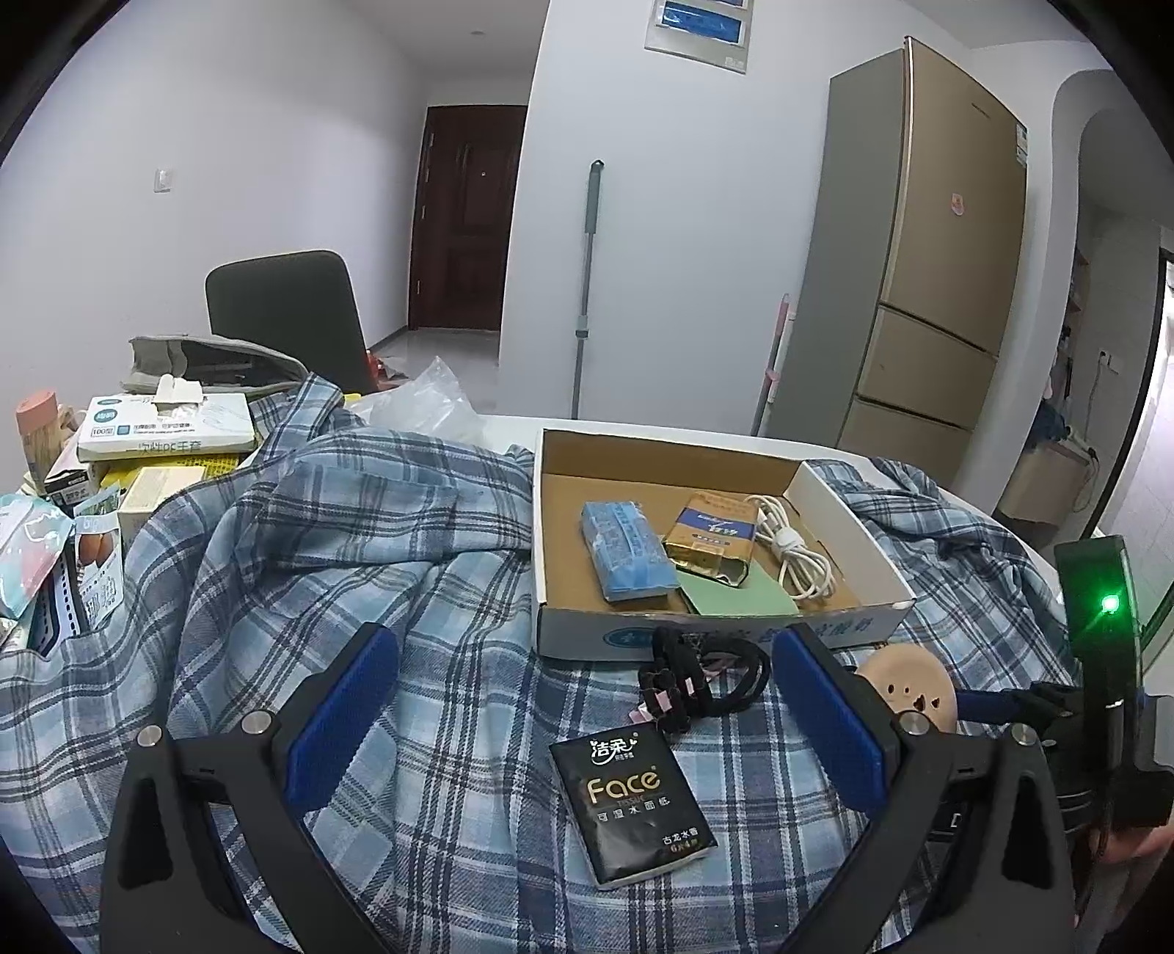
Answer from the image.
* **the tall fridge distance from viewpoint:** 0.874 m
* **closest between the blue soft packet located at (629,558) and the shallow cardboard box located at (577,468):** the blue soft packet
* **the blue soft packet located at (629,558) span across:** 0.040 m
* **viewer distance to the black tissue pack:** 0.135 m
